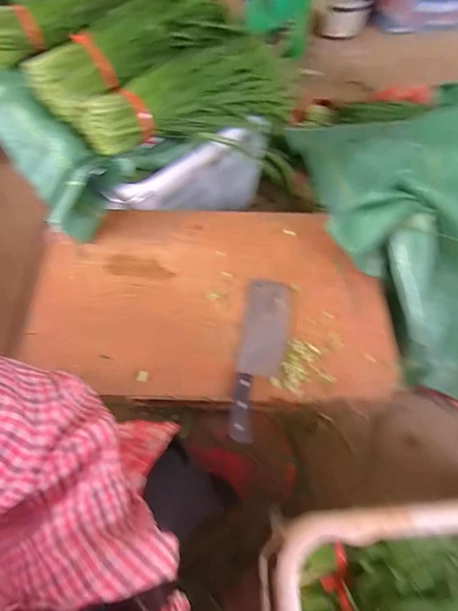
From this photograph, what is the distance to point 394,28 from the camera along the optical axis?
144.7 cm

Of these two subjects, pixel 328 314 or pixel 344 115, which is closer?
pixel 328 314

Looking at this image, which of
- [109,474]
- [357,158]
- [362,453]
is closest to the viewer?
[109,474]

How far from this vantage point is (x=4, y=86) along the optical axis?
2.065 feet

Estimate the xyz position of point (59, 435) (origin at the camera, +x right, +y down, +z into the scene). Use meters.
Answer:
(-0.142, 0.109, 0.273)

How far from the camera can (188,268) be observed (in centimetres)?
59.3

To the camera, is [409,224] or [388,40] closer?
[409,224]

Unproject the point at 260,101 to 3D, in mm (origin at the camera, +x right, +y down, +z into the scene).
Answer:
(64, -411, 655)

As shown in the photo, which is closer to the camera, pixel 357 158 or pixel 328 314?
pixel 328 314

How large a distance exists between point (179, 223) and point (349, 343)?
38.0cm

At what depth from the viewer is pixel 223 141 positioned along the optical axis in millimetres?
636

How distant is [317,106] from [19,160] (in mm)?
909

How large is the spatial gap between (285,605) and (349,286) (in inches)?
18.56

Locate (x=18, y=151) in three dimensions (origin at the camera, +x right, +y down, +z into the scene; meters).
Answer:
(-0.404, -0.295, 0.623)

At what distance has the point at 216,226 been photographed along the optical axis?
2.076 feet

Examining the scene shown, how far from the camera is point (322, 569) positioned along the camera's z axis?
495 mm

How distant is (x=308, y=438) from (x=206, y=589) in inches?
13.73

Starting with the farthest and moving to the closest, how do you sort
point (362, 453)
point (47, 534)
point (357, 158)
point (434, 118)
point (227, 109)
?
point (434, 118), point (357, 158), point (362, 453), point (227, 109), point (47, 534)

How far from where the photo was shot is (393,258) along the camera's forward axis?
56.1 cm

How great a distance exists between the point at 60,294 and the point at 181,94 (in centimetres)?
41.8

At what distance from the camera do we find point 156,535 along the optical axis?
0.252 meters

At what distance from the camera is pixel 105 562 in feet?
0.757

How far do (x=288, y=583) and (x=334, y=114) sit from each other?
122.9 cm
